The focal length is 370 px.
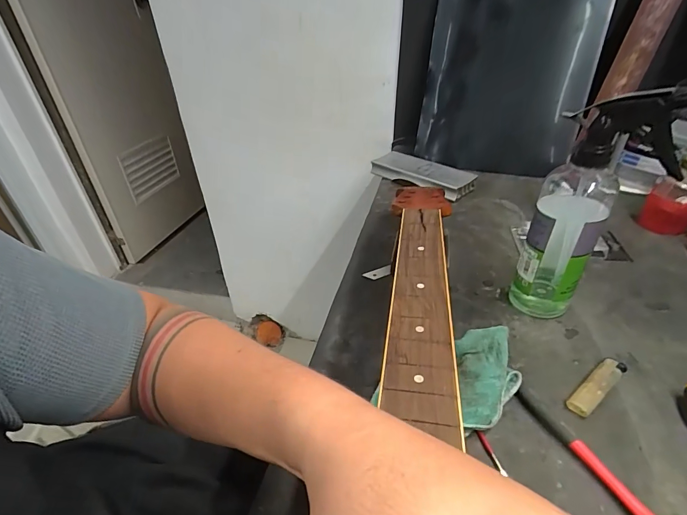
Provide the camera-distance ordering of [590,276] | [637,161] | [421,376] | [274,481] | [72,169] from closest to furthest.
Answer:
[421,376], [274,481], [590,276], [637,161], [72,169]

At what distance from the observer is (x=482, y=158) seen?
2.871ft

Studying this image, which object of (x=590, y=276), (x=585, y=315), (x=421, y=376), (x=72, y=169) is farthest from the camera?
(x=72, y=169)

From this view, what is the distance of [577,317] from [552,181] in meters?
0.166

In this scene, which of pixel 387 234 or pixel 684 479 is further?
pixel 387 234

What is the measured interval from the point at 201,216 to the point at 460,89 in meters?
1.535

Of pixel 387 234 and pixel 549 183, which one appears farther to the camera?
pixel 387 234

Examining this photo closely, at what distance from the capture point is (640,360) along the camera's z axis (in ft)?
1.306

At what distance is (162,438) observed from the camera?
0.492 m

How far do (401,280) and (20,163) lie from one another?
1436mm

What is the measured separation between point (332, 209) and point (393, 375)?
0.957 m

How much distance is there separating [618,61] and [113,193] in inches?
64.95

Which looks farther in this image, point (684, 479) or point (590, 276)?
point (590, 276)

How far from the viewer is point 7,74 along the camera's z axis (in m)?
1.130

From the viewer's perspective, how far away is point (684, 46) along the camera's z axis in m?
0.776

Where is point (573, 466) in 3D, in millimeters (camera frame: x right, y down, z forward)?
(191, 175, 309)

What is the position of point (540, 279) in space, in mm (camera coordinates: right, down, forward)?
(243, 30, 477)

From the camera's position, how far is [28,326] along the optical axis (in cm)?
21.6

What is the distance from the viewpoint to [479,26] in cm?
76.1

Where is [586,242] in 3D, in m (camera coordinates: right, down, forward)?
(0.246, -0.013, 0.399)

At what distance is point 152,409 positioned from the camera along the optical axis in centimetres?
28.7

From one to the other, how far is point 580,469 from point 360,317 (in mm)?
253

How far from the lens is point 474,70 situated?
0.779m
